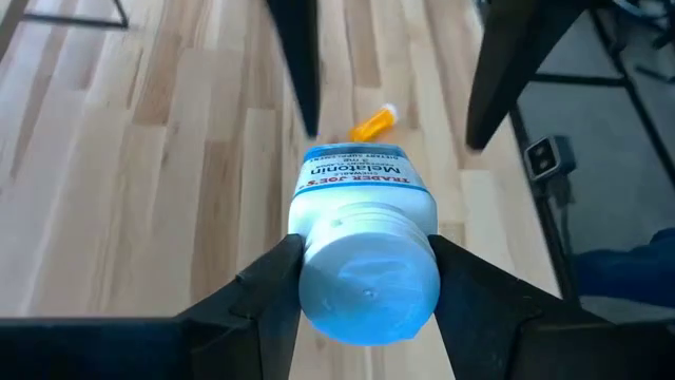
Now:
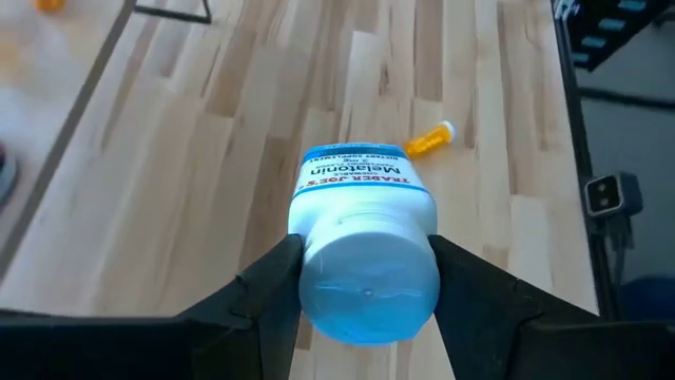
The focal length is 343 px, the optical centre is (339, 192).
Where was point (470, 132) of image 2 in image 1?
[413, 113]
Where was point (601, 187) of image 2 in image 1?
[539, 150]
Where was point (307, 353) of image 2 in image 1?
hidden
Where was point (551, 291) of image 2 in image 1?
[509, 256]
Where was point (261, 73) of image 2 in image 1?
[191, 76]
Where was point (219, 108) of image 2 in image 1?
[149, 116]
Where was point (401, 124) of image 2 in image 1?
[344, 113]
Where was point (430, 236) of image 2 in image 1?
on the gripper
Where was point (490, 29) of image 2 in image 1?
[418, 15]
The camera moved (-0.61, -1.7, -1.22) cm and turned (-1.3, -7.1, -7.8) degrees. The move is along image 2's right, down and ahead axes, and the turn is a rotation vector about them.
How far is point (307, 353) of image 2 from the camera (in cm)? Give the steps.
Match in image 1: hidden, so can't triangulate
Depth by eye ≈ 34.0 cm
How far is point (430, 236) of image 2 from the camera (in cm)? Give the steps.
Match in image 1: it moves with the camera, so can't triangulate
Depth by eye ≈ 10.3 cm
